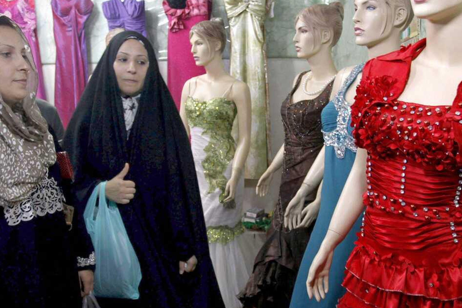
Measured along its longest side, the turquoise plastic bag @ (x=111, y=249) is about 1.3 ft.
Seen from the camera, of the red ruffled dress @ (x=434, y=234) and the woman in patterned headscarf @ (x=4, y=236) the further one is the woman in patterned headscarf.
Measured point to point, the white mermaid gown @ (x=212, y=190) and the mannequin with updo hairstyle @ (x=295, y=168) are 2.0 ft apart.
A string stretched from the red ruffled dress @ (x=434, y=234) to the turquoise plastic bag @ (x=111, y=249) would measure 3.5 ft.
From the viewpoint of this photo, the mannequin with updo hairstyle @ (x=295, y=168) is 7.7 ft away.
